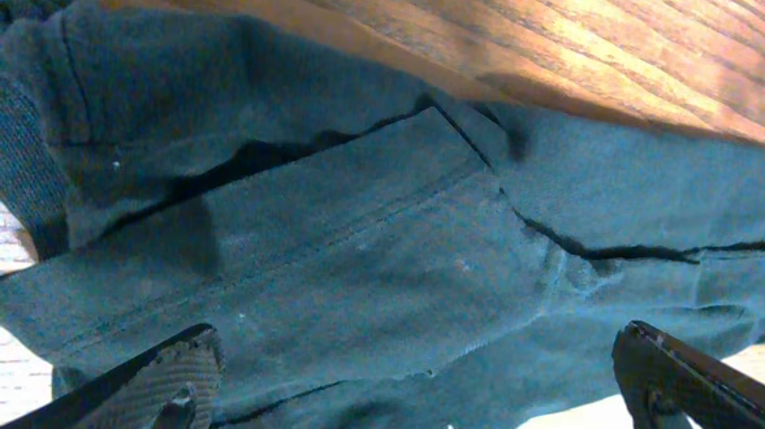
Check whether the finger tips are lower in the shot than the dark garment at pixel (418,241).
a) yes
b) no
a
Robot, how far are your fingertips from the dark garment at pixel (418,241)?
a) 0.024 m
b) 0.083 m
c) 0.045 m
c
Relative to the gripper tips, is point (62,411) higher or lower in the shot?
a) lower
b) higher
a
